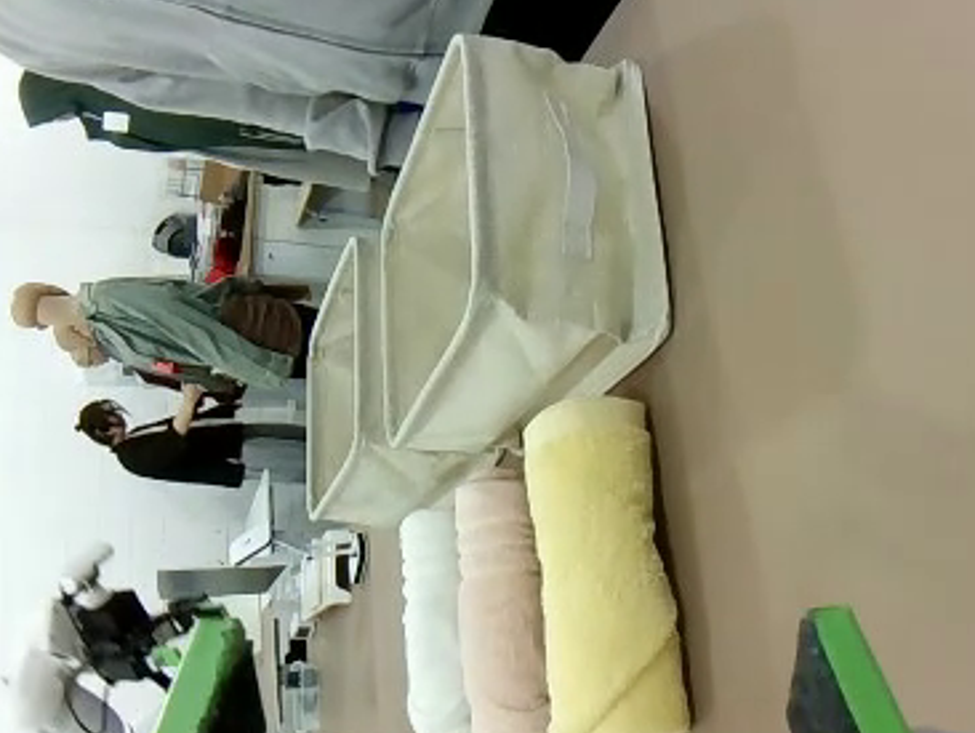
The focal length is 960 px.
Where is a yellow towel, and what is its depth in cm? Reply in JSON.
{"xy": [606, 574], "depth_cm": 54.6}
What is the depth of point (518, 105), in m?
0.603
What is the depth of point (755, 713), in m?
0.483
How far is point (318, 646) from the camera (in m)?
2.937
